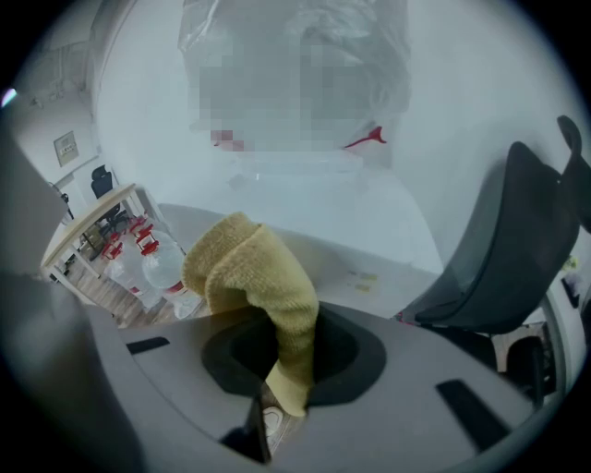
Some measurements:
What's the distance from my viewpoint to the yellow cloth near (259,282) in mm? 72
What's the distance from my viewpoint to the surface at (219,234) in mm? 76
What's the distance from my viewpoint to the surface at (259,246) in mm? 76
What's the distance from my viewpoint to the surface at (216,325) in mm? 62
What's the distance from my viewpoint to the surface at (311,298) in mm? 80
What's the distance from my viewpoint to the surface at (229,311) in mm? 79
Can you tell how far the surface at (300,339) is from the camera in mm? 77
